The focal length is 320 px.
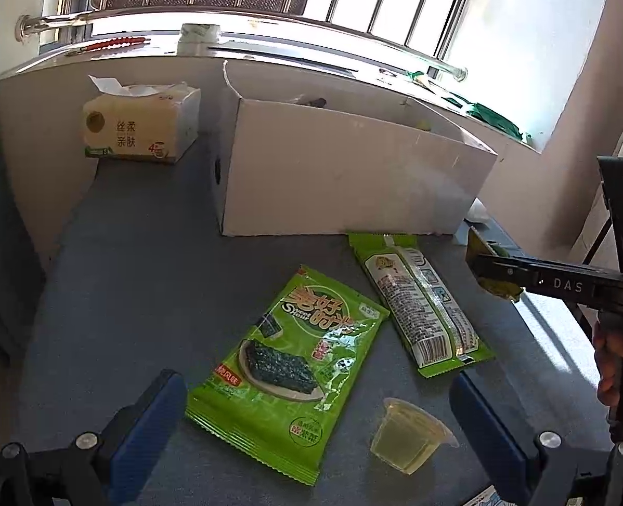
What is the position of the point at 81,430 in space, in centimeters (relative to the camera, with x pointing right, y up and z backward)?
(-12.8, -9.3, -12.1)

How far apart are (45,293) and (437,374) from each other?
0.29m

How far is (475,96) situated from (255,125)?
3.115 ft

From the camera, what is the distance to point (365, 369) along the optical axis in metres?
0.20

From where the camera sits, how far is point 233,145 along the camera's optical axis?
216 millimetres

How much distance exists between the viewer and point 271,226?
0.918 ft

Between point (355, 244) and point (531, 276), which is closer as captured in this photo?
point (531, 276)

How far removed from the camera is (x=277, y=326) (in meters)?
0.19

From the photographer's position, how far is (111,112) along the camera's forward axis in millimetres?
291

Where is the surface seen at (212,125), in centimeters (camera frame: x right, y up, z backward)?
(-15.1, 19.6, -44.6)

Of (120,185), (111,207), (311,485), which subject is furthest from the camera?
(120,185)

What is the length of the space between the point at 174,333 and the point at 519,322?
0.33 m

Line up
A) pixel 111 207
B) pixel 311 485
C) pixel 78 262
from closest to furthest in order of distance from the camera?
pixel 311 485, pixel 78 262, pixel 111 207

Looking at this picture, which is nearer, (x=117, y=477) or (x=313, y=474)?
(x=117, y=477)

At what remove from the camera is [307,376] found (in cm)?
17.4

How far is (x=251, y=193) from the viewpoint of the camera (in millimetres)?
249

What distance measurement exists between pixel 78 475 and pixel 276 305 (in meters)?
0.16

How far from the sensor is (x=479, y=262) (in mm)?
246

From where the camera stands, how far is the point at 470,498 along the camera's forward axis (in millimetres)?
137

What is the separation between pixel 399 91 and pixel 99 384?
1.887 ft

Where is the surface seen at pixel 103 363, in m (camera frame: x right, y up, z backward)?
(-0.127, -0.064, -0.156)

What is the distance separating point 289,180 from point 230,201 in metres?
0.05

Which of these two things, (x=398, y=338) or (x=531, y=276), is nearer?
(x=531, y=276)
